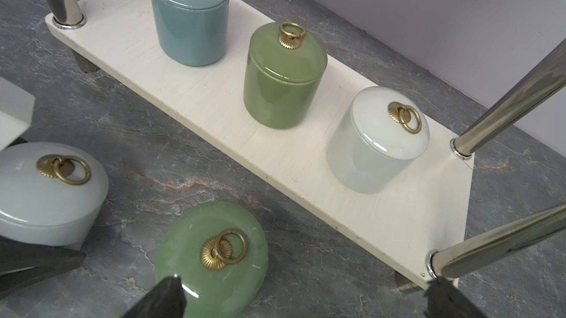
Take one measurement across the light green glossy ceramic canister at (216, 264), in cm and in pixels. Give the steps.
True span ≈ 7.8 cm
Endpoints: (181, 215), (246, 305)
Span in the image = √((246 − 181)² + (305 − 215)²) = 111 px
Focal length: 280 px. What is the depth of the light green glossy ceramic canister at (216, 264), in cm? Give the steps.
Distance = focal length × true span / span in the image = 280 × 7.8 / 111 = 19.7 cm
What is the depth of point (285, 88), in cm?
25.6
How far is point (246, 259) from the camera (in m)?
0.209
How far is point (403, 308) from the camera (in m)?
0.311
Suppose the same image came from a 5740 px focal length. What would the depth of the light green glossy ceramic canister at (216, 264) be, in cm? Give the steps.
Distance = focal length × true span / span in the image = 5740 × 7.8 / 111 = 403.4 cm
